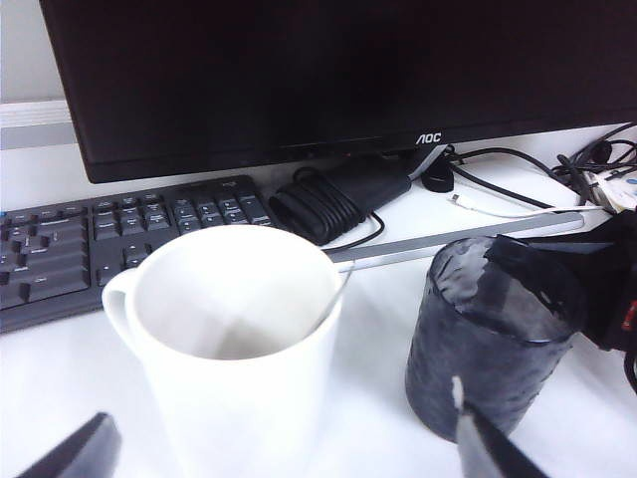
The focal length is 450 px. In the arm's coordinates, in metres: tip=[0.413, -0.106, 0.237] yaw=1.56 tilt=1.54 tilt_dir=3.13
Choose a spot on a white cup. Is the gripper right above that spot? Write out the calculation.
White cup: pixel (234, 344)
Going straight down, the gripper lands: below the image
Error right in the image ~ -0.037 m
Error up in the image ~ 0.117 m
Image right, in the arm's axes = (cos(yaw), sin(yaw)) = (cos(1.56), sin(1.56)) = (0.011, 1.000)
Image up, in the arm's axes = (-sin(yaw), cos(yaw)) = (-1.000, 0.011)
Move = error right * image right + error up * image up = -0.037 * (0.011, 1.000) + 0.117 * (-1.000, 0.011) = (-0.117, -0.036) m
Target = tip + move = (0.413, -0.106) + (-0.117, -0.036) = (0.296, -0.142) m
Distance to move = sqrt((-0.117)**2 + (-0.036)**2) = 0.122 m
Lined up (within 0.02 m)? 0.122 >= 0.02, so no
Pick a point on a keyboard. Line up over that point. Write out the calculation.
Keyboard: pixel (120, 234)
Going straight down, the gripper lands: below the image
Error right in the image ~ -0.156 m
Error up in the image ~ 0.255 m
Image right, in the arm's axes = (cos(yaw), sin(yaw)) = (cos(1.56), sin(1.56)) = (0.011, 1.000)
Image up, in the arm's axes = (-sin(yaw), cos(yaw)) = (-1.000, 0.011)
Move = error right * image right + error up * image up = -0.156 * (0.011, 1.000) + 0.255 * (-1.000, 0.011) = (-0.257, -0.153) m
Target = tip + move = (0.413, -0.106) + (-0.257, -0.153) = (0.156, -0.259) m
Distance to move = sqrt((-0.257)**2 + (-0.153)**2) = 0.299 m
Lined up before moving (within 0.02 m)? 0.299 >= 0.02, so no
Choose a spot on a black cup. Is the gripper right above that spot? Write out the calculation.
Black cup: pixel (488, 344)
Going straight down, the gripper lands: below the image
Error right in the image ~ 0.083 m
Error up in the image ~ 0.089 m
Image right, in the arm's axes = (cos(yaw), sin(yaw)) = (cos(1.56), sin(1.56)) = (0.011, 1.000)
Image up, in the arm's axes = (-sin(yaw), cos(yaw)) = (-1.000, 0.011)
Move = error right * image right + error up * image up = 0.083 * (0.011, 1.000) + 0.089 * (-1.000, 0.011) = (-0.088, 0.084) m
Target = tip + move = (0.413, -0.106) + (-0.088, 0.084) = (0.325, -0.022) m
Distance to move = sqrt((-0.088)**2 + 0.084**2) = 0.122 m
Lined up (within 0.02 m)? 0.122 >= 0.02, so no
